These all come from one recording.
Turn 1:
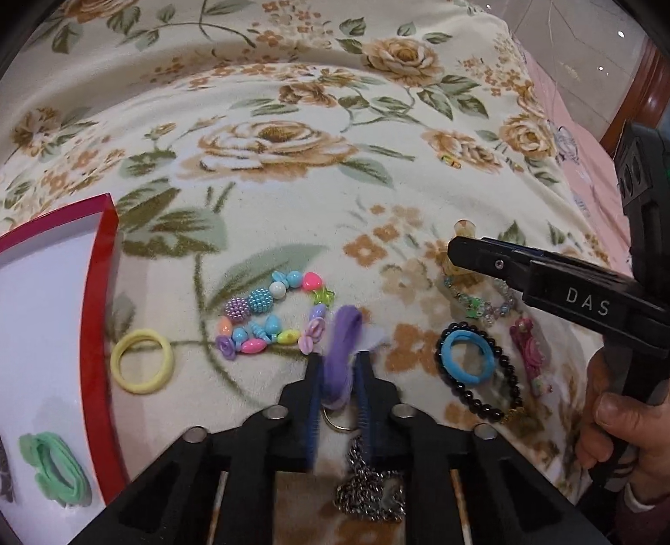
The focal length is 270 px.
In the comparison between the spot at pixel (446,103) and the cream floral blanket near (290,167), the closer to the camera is the cream floral blanket near (290,167).
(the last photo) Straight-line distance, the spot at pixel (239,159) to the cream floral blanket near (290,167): 1.9 inches.
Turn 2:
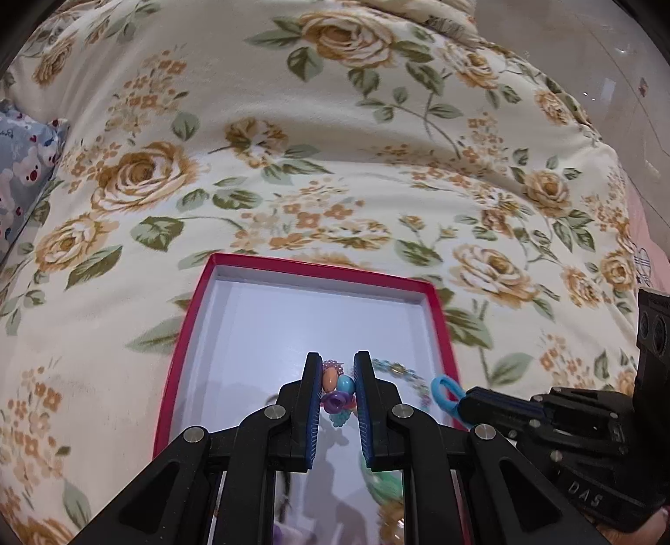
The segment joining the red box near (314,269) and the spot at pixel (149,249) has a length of 8.0 inches.
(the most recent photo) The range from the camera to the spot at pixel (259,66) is 12.3 inches.
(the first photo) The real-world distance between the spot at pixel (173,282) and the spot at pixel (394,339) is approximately 5.4 inches.
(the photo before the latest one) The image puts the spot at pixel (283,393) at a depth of 3.5 inches.
